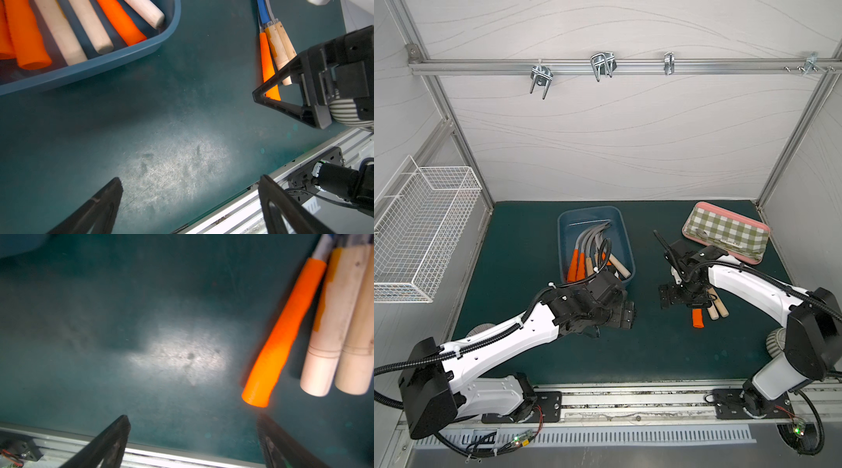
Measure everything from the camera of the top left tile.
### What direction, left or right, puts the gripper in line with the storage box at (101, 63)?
left

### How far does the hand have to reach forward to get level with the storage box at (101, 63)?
3.4 inches

